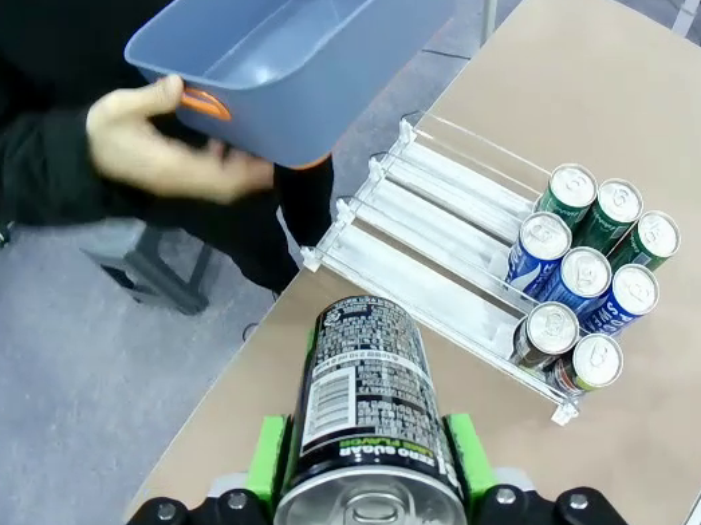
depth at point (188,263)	1622 mm
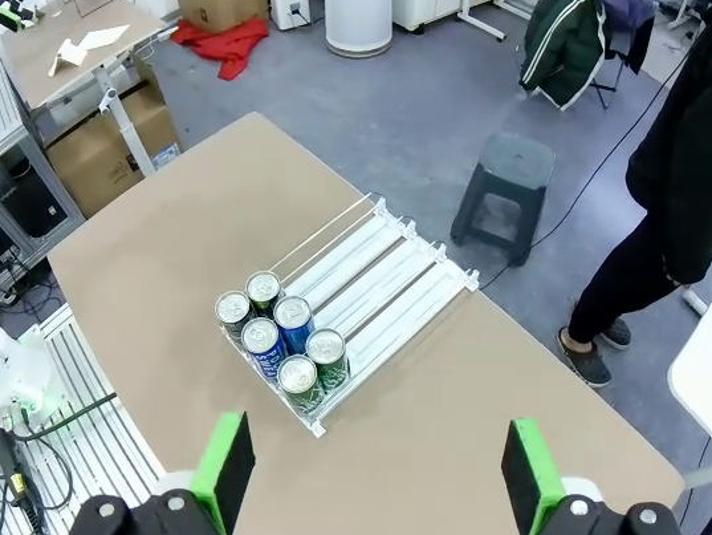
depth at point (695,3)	2998 mm
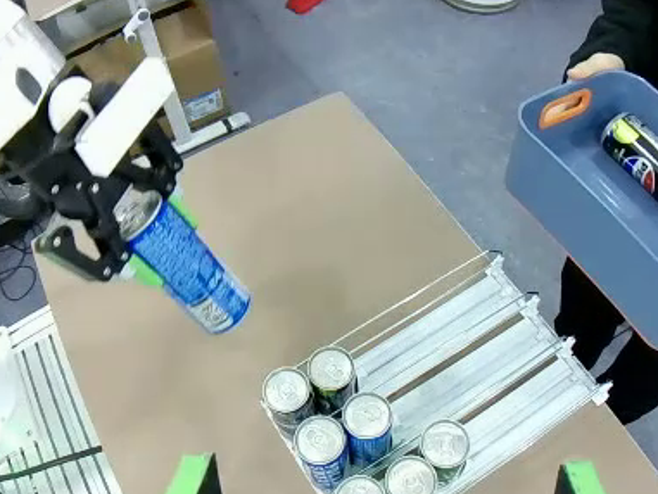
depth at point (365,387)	771 mm
